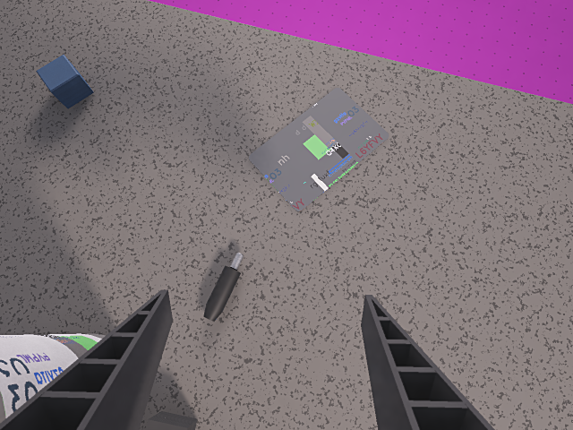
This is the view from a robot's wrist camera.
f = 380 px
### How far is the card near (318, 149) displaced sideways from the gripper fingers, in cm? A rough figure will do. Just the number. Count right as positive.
3

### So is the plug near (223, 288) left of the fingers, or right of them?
left

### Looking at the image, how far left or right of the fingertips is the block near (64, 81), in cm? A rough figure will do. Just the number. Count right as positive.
-15

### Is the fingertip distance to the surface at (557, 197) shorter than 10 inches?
Yes.

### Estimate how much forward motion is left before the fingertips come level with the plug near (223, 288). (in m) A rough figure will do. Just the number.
0.06

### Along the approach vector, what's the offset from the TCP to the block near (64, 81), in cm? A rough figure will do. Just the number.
15

